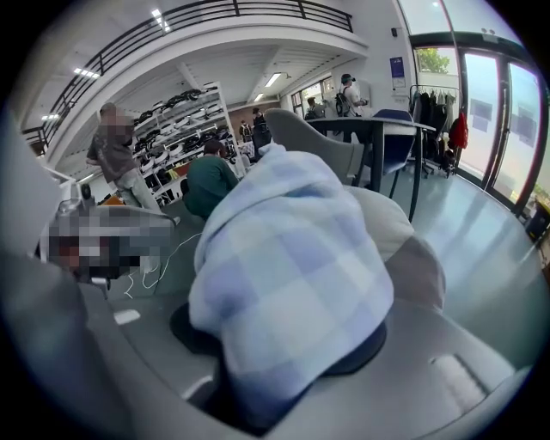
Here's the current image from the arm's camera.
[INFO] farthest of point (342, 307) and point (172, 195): Point (172, 195).
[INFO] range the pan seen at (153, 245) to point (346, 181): No pan visible.
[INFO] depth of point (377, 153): 38.2 centimeters.
